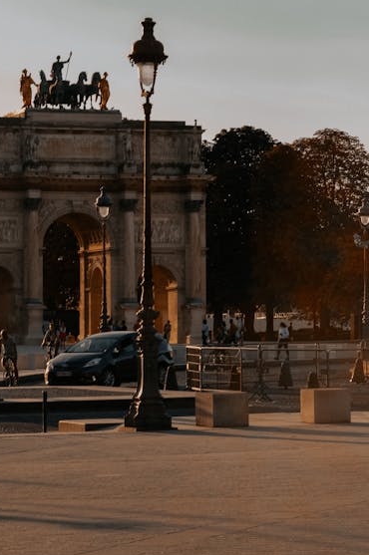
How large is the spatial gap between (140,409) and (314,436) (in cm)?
355

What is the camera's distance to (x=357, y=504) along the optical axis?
1769 cm

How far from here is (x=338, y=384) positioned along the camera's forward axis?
2014 inches

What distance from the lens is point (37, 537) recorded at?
51.2 ft

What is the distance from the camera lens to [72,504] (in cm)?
1831

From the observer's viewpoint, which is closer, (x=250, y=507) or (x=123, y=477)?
(x=250, y=507)

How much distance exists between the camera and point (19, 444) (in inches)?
1073

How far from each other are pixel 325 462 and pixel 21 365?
45.9m

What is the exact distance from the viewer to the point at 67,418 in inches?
1430

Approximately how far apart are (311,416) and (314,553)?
659 inches

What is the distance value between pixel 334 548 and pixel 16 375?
40.9 metres

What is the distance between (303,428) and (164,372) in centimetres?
2310

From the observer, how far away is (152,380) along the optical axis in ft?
99.8

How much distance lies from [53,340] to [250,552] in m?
64.7

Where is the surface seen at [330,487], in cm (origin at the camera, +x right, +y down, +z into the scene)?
(153, 221, 1940)

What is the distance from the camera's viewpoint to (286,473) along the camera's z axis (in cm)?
2113

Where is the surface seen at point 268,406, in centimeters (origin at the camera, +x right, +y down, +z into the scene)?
(177, 270, 3873)

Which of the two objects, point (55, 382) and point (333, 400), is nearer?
point (333, 400)

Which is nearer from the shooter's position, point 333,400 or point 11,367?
point 333,400

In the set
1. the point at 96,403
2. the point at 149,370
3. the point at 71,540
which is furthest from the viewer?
the point at 96,403

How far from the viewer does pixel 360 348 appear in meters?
54.4

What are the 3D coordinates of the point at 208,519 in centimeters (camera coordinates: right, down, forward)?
(22, 218, 1667)

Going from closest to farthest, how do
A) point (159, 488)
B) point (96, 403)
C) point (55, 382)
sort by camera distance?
point (159, 488) → point (96, 403) → point (55, 382)
